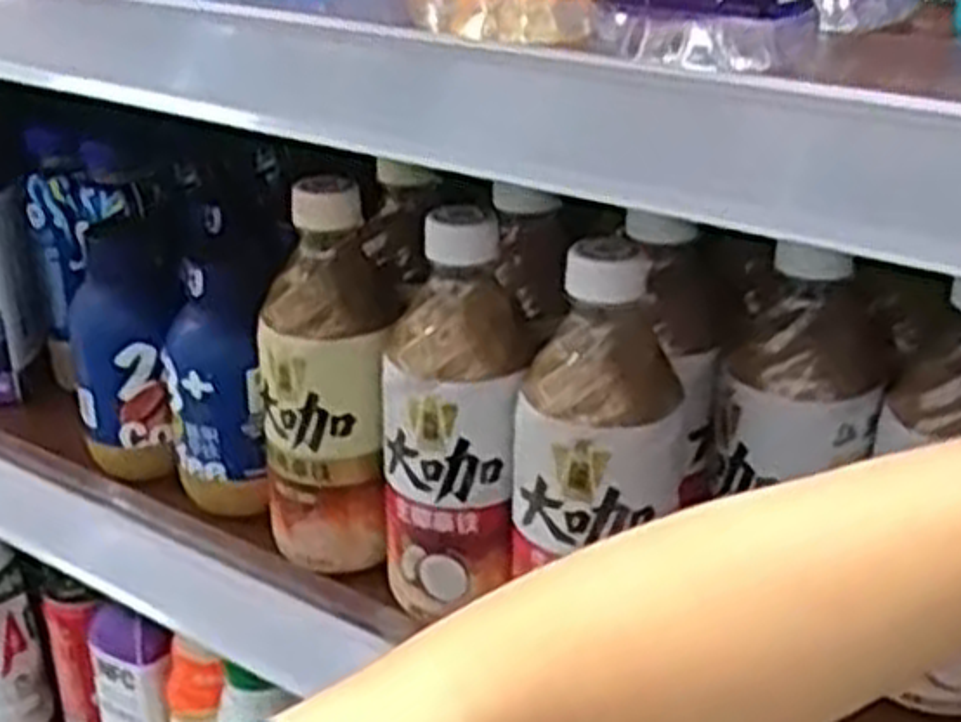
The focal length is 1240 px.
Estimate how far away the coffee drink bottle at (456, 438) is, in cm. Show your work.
Opposite edges: (472, 204), (424, 622)
Actual size ≈ 18.0 cm
Apparent size = √((472 − 424)² + (622 − 204)²) = 421 px
Depth = focal length × actual size / apparent size = 1240 × 18.0 / 421 = 53.0 cm
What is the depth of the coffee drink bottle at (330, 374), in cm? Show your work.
Opposite edges: (340, 176), (312, 569)
Actual size ≈ 18.2 cm
Apparent size = √((340 − 312)² + (569 − 176)²) = 394 px
Depth = focal length × actual size / apparent size = 1240 × 18.2 / 394 = 57.3 cm
